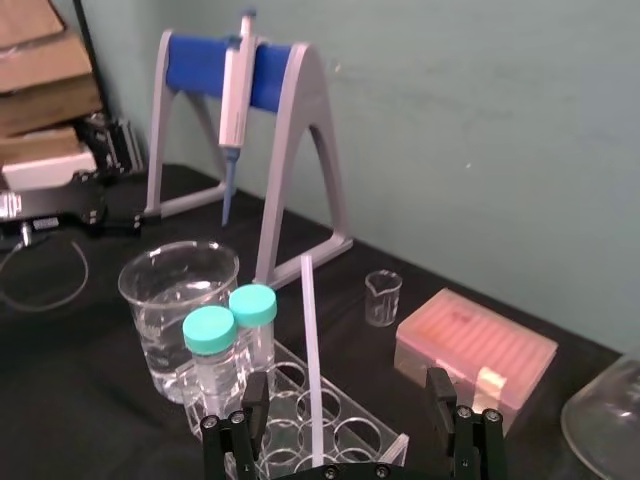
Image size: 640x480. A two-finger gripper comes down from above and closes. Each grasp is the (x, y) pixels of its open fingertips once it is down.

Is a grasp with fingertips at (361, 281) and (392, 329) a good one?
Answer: Yes

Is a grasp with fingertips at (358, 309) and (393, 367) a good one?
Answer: No

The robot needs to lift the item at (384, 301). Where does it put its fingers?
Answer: [[354, 299], [407, 306]]

